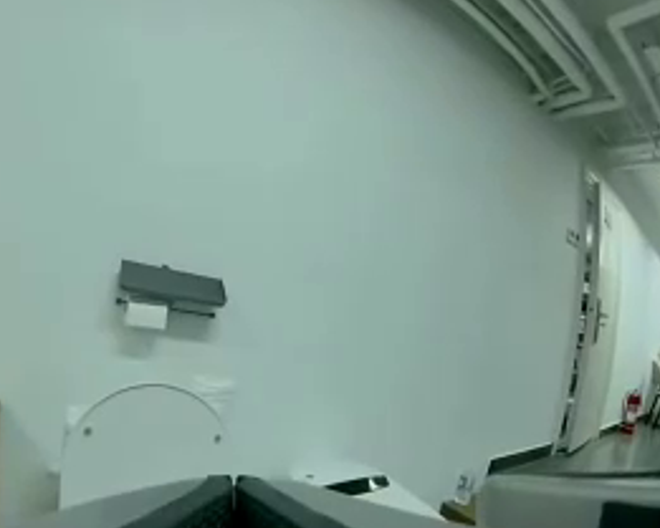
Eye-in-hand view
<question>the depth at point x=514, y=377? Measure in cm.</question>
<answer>~206.0 centimeters</answer>
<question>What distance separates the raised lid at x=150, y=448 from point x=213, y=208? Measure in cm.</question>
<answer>~66.7 centimeters</answer>
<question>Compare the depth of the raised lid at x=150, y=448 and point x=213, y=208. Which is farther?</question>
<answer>Point x=213, y=208</answer>
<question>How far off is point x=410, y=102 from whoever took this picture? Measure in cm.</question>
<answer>~156.6 centimeters</answer>
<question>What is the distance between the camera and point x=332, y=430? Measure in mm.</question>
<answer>~1300 millimeters</answer>
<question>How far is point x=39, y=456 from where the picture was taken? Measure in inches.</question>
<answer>~29.1 inches</answer>
